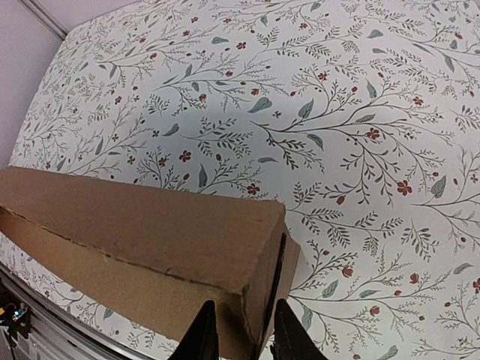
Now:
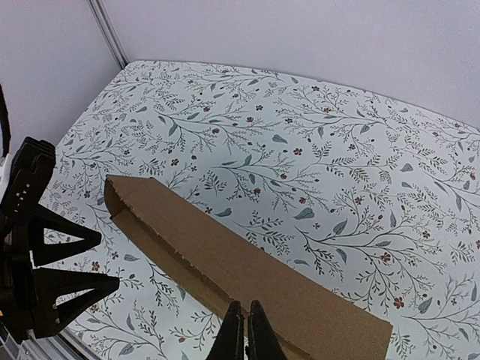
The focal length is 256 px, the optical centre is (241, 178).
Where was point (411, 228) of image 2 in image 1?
[397, 96]
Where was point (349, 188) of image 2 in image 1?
[309, 66]
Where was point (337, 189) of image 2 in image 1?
[293, 70]
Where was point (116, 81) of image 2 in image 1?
[59, 53]
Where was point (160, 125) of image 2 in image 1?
[101, 72]
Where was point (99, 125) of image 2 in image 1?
[49, 98]
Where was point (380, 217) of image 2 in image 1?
[354, 89]
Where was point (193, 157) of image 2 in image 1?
[135, 87]
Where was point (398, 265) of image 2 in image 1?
[392, 141]
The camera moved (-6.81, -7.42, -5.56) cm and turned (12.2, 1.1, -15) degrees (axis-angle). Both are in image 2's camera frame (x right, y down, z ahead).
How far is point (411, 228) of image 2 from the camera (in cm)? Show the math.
Match in image 1: (397, 96)
Lens distortion: too large to triangulate
Depth ≈ 35.7 cm
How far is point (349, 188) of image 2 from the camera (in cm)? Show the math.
Match in image 1: (309, 66)
Lens distortion: too large to triangulate
Depth ≈ 41.2 cm
